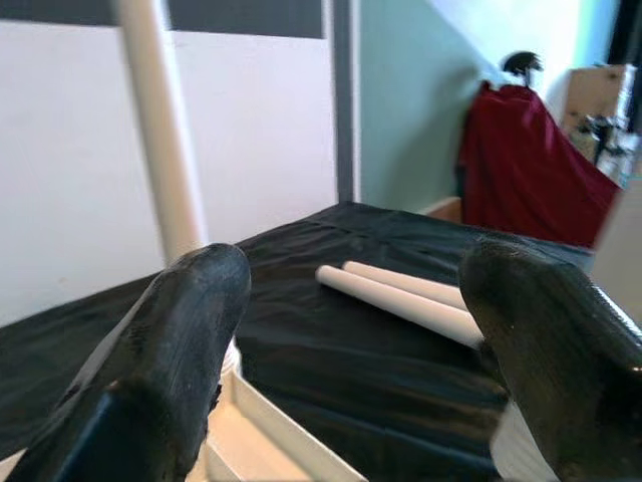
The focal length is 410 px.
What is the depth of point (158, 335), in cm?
6.2
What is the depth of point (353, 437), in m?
0.300
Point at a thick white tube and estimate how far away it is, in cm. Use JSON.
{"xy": [446, 320], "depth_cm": 42.9}
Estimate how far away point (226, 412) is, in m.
0.313
